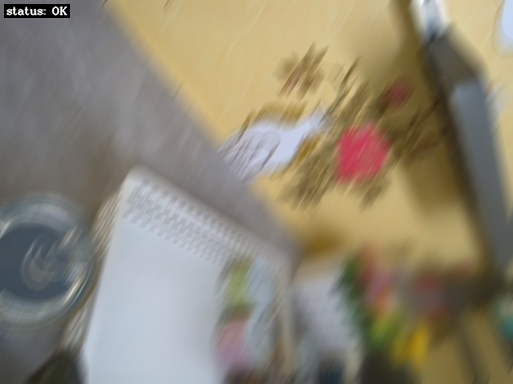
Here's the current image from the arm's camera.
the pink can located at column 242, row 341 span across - 93mm
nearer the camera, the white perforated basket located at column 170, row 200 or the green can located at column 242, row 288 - The white perforated basket
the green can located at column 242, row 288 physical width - 95mm
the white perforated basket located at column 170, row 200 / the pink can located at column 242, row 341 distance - 219mm
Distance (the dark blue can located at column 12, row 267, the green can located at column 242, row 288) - 337mm
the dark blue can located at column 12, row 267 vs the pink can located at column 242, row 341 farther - The pink can
